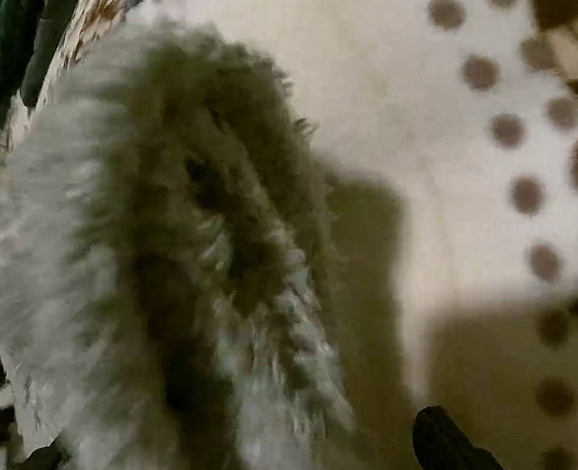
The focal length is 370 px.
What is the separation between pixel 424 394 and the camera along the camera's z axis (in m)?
0.092

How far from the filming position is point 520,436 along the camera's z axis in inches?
2.81

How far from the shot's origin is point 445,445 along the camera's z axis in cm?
7.3

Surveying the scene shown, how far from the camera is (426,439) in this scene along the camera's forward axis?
0.263 ft

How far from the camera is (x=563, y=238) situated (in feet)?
0.225

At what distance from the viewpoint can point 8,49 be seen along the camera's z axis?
42.6 cm

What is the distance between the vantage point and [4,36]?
15.86 inches
